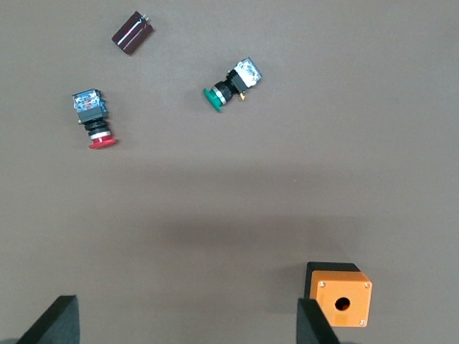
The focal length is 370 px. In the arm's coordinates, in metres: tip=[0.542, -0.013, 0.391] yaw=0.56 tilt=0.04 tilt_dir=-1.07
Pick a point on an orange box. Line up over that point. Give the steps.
Orange box: at (340, 286)
Spot straight below the gripper: (206, 170)
Offset right in the image ≈ 0.189 m
Offset up in the image ≈ -0.161 m
Image right, in the arm's axes = (cos(yaw), sin(yaw)) = (cos(0.56), sin(0.56)) = (0.847, 0.531)
Image up, in the arm's axes = (-sin(yaw), cos(yaw)) = (-0.531, 0.847)
Move = offset right × image right + offset up × image up = 0.189 × (0.847, 0.531) + (-0.161) × (-0.531, 0.847) = (0.246, -0.036) m
Target = tip + move = (0.542, -0.013) + (0.246, -0.036) = (0.788, -0.049) m
Distance to move = √(0.246² + (-0.036)²) = 0.249 m
Lined up before the move (within 0.02 m)? 0.249 ≥ 0.02, so no
